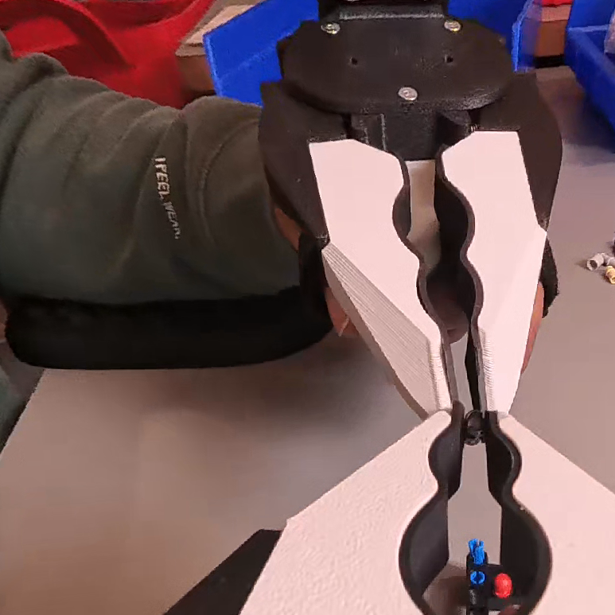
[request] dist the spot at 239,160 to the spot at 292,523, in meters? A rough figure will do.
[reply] around 0.26 m
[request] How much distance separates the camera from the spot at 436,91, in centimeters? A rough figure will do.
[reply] around 22 cm
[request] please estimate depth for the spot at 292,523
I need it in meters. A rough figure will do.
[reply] around 0.10 m
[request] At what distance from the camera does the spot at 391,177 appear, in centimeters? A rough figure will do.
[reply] around 20 cm
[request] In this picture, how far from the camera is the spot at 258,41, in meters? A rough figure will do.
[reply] around 0.58 m
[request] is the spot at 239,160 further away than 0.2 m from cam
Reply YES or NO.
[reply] YES
